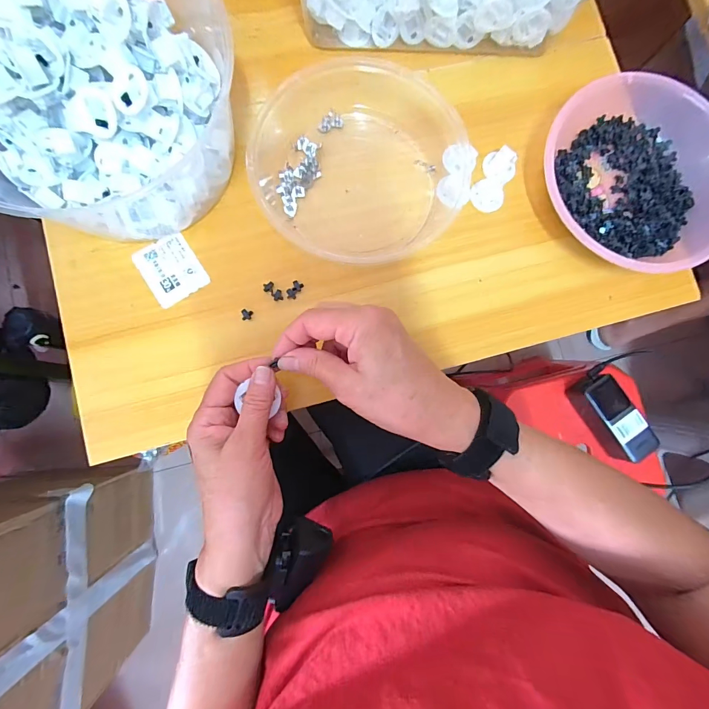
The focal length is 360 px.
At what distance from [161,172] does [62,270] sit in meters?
0.13

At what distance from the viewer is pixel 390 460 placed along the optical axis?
0.41 metres

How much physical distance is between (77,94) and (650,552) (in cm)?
51.8

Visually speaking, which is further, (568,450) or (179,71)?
(179,71)

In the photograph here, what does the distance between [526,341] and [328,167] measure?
260 millimetres

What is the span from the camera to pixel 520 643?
0.650 feet

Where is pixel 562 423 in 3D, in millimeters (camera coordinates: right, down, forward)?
(338, 113, 589)

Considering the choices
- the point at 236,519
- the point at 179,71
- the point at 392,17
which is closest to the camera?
the point at 236,519

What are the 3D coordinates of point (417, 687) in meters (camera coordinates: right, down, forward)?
(0.034, 0.182, 0.198)

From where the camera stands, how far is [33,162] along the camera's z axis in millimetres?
293

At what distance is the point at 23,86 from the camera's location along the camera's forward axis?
0.27m

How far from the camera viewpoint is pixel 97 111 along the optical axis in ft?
0.93

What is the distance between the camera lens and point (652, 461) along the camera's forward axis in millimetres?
588

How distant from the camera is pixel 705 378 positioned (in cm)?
90.5

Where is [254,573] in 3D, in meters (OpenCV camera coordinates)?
(-0.066, 0.146, 0.241)

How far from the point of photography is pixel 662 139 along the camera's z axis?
0.37 m

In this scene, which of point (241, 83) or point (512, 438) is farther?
point (241, 83)

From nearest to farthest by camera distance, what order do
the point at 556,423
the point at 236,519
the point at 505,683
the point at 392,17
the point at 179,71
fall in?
the point at 505,683 < the point at 236,519 < the point at 179,71 < the point at 392,17 < the point at 556,423

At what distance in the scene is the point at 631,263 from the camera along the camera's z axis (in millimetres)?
337

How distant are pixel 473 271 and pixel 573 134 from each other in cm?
17.6

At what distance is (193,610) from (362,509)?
16.0 cm

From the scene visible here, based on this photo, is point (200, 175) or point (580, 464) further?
point (200, 175)

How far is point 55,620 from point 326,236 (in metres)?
0.64
